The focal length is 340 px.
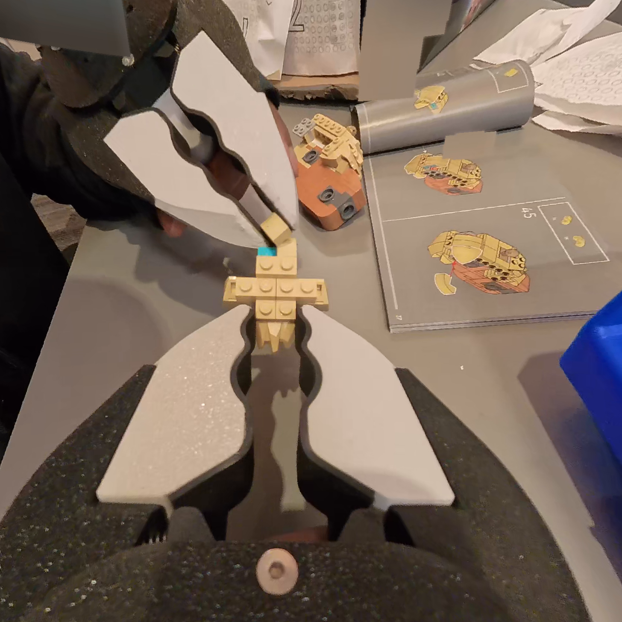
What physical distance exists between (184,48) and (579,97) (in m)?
0.299

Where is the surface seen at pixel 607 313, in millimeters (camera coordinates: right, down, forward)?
(99, 2, 129)

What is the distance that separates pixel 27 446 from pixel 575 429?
28.5cm

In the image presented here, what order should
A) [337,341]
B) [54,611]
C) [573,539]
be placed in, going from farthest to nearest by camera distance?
[573,539] > [337,341] > [54,611]

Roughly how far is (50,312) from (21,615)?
0.944 ft

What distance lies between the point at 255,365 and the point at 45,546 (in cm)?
15.2

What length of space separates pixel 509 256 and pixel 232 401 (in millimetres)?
205

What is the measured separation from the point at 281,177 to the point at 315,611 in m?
0.140

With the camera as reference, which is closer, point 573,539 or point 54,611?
point 54,611

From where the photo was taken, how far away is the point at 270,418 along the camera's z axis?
17.8 cm

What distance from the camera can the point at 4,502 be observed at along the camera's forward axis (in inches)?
6.39

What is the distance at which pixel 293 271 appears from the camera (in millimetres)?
137

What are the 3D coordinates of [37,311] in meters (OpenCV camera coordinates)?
(-0.219, 0.001, 0.252)

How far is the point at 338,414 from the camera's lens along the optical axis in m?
0.080

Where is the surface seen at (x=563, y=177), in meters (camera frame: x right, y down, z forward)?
(0.172, -0.091, 0.267)

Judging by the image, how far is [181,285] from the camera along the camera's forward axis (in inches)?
9.92

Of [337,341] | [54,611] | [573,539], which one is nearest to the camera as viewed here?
[54,611]

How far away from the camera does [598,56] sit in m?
0.319

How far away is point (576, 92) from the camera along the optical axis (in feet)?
0.996

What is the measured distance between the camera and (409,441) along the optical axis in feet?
0.246

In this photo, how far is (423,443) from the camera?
7.5 centimetres

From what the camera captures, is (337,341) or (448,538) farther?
(337,341)
